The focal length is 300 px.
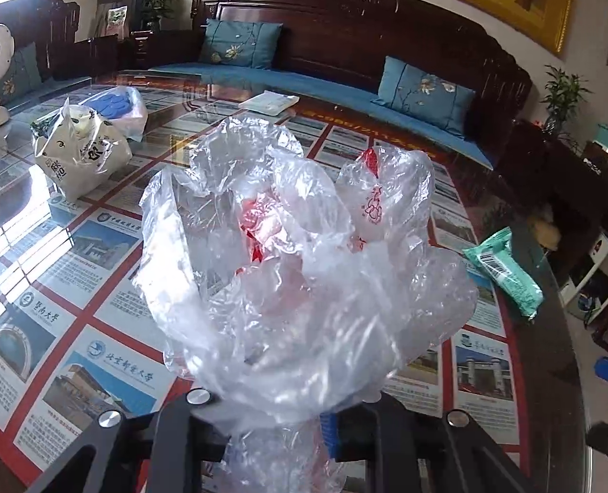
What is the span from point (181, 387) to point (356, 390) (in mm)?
113

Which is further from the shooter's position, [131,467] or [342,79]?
[342,79]

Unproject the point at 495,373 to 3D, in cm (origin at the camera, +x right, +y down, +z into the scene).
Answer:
(16.0, 10.0, 18.8)

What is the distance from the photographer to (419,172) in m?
0.114

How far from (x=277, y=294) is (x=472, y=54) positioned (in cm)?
179.9

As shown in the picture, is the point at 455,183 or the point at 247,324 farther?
the point at 455,183

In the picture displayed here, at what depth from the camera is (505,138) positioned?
3.091 feet

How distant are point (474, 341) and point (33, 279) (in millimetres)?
362

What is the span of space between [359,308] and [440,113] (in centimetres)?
152.7

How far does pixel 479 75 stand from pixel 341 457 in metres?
1.814

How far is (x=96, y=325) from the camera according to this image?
0.148m

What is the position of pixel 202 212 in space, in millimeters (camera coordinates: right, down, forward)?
(-33, -12, 92)

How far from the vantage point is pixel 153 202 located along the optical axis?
95 mm

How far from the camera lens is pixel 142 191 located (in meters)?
0.262

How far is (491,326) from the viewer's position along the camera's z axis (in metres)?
0.228

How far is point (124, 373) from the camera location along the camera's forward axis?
0.435 ft

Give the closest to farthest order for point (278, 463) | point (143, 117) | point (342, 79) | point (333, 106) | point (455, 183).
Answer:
1. point (278, 463)
2. point (143, 117)
3. point (455, 183)
4. point (333, 106)
5. point (342, 79)

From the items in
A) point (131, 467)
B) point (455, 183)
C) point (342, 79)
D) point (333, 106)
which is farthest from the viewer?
point (342, 79)

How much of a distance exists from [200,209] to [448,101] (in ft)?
5.129

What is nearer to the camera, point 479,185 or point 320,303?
point 320,303

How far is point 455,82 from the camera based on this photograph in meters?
1.289

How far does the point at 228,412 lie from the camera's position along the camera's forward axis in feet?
0.218

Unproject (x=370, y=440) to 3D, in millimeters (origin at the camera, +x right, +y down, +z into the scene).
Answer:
(17, 47, 60)
